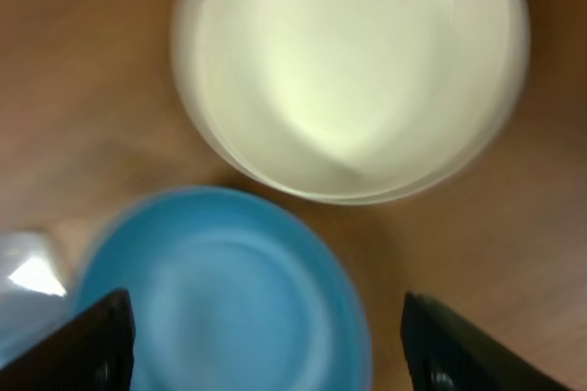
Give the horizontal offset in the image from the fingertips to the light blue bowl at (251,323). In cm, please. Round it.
Estimate: 2 cm to the left.
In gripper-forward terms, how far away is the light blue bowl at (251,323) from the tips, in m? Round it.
0.15 m from the fingertips.
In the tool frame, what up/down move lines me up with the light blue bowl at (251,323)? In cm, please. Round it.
It's 17 cm down in the gripper's frame.
